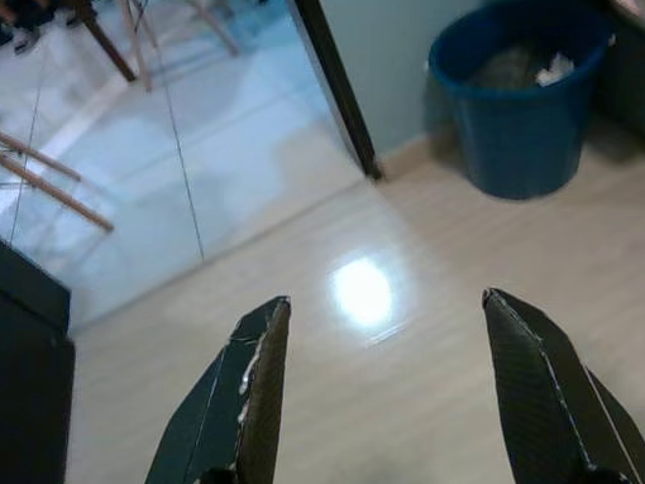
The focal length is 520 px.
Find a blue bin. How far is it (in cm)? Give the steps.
Pixel: (520, 134)
Edges: (432, 71), (588, 111)
Size in the image = sqrt((588 - 432)^2 + (111 - 71)^2) = 161 px
Physical size: about 27.2 cm
Depth = focal length * physical size / size in the image = 520 * 27.2 / 161 = 87.9 cm
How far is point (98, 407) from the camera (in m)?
1.018
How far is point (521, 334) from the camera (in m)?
0.091
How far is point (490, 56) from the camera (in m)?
1.018
